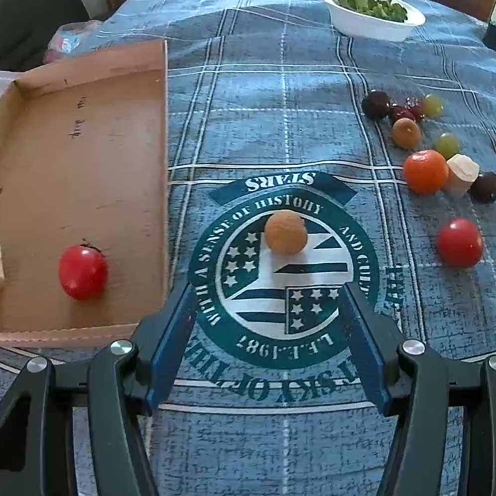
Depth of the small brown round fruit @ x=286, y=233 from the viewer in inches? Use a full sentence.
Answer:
The camera sees the small brown round fruit @ x=286, y=233 at a depth of 7.0 in.
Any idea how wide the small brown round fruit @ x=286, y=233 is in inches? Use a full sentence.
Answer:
Measured across, the small brown round fruit @ x=286, y=233 comes to 1.0 in.
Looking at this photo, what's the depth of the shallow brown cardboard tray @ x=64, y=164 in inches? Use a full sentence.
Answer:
As far as I can tell, the shallow brown cardboard tray @ x=64, y=164 is 8.8 in from the camera.
